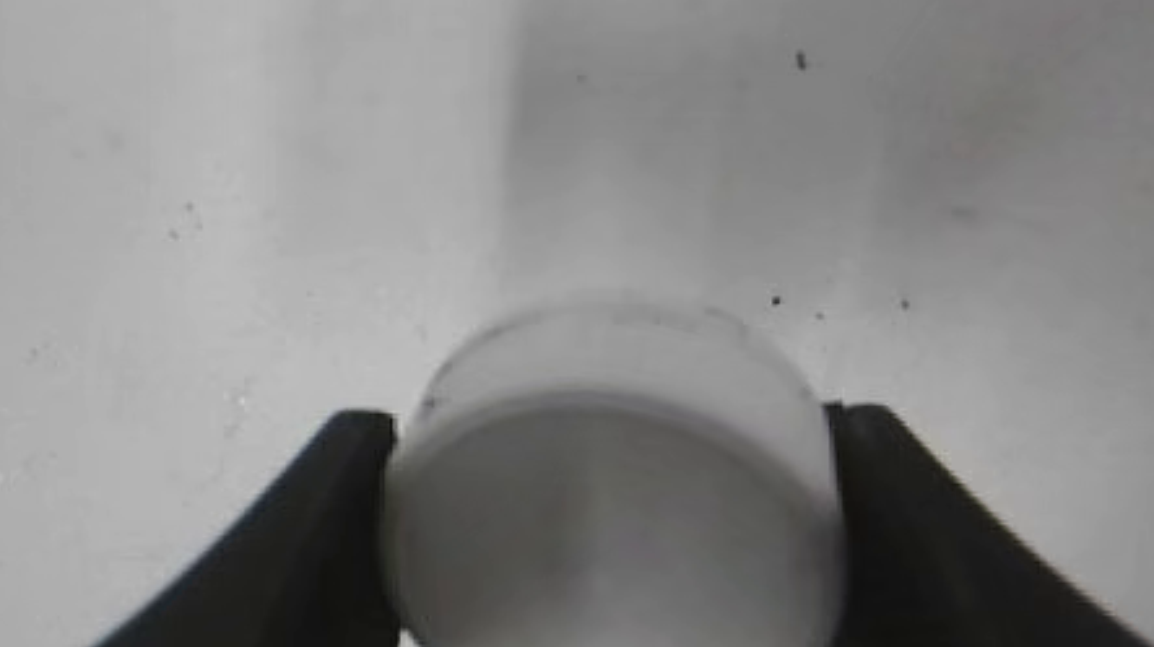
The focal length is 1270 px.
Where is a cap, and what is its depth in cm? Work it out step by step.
Pixel: (614, 526)
Edge pixels: (383, 523), (840, 523)
Apparent size = 840 − 383 = 457 px
True size ≈ 3.7 cm
Depth = focal length × true size / apparent size = 1270 × 3.7 / 457 = 10.3 cm
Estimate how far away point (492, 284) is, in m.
0.155
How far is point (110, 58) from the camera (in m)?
0.157
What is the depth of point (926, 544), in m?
0.091
